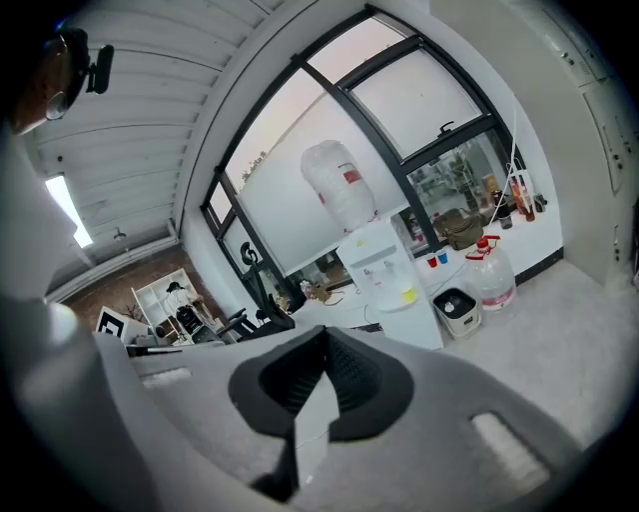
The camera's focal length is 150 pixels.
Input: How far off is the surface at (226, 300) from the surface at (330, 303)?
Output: approx. 2218 mm
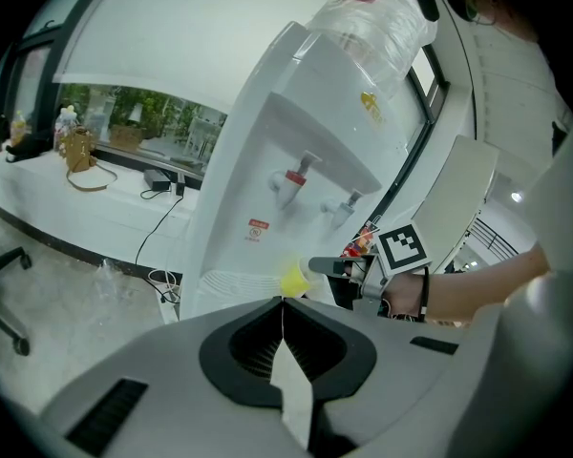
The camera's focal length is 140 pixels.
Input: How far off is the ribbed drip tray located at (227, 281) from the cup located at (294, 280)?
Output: approx. 135 mm
